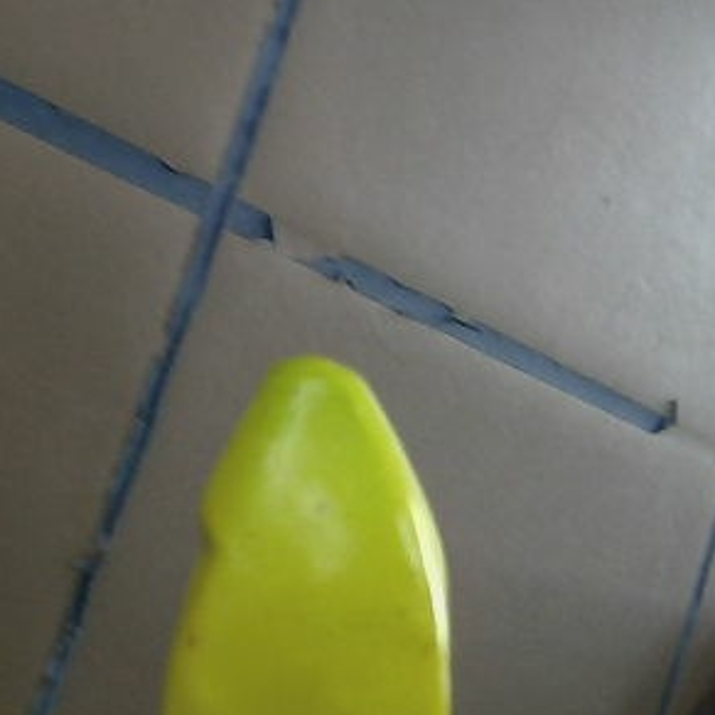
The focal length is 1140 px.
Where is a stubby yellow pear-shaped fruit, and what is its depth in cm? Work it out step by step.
Position in the image: (313, 649)
Edges: (195, 581), (445, 581)
Apparent size = 445 - 195 = 250 px
Real size ~ 2.7 cm
Depth = focal length * real size / apparent size = 1140 * 2.7 / 250 = 12.3 cm
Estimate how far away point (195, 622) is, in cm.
11.9
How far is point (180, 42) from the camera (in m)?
0.327
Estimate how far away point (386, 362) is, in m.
0.404
